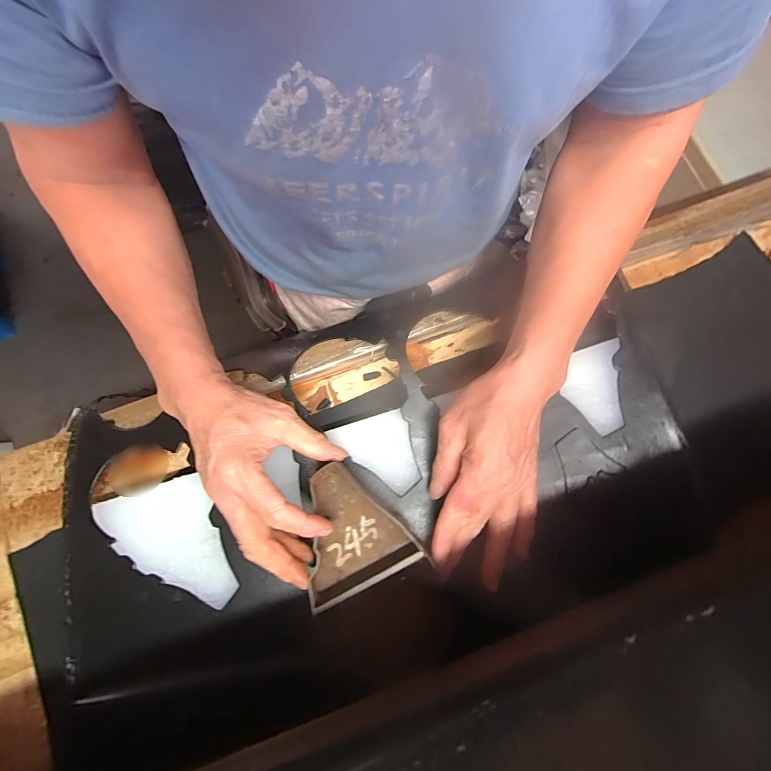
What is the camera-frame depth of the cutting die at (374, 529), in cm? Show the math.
Opposite edges: (331, 462), (330, 608)
True size parallel to the image plane ~ 11.6 cm
Apparent size = sqrt((331 - 330)**2 + (608 - 462)**2) = 146 px
Focal length ~ 360 px
Depth = focal length * true size / apparent size = 360 * 11.6 / 146 = 28.6 cm
